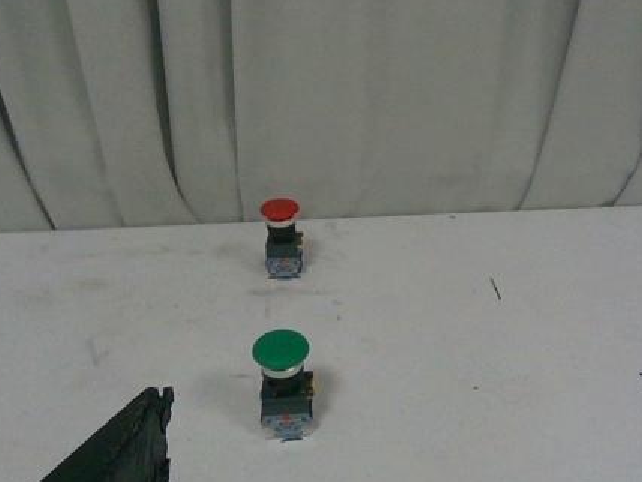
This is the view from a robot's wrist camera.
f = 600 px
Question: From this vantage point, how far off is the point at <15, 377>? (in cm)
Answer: From where the picture was taken, the point at <15, 377> is about 49.5 centimeters away.

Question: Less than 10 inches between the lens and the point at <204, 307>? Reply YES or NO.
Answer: NO

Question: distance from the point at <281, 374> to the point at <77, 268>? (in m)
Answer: Between the point at <281, 374> and the point at <77, 268>, the distance is 0.350 meters.

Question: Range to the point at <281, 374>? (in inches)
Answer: The point at <281, 374> sits 15.3 inches from the camera.

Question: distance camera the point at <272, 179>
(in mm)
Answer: The depth of the point at <272, 179> is 678 millimeters.

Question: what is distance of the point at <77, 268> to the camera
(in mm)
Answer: The point at <77, 268> sits 643 millimeters from the camera.

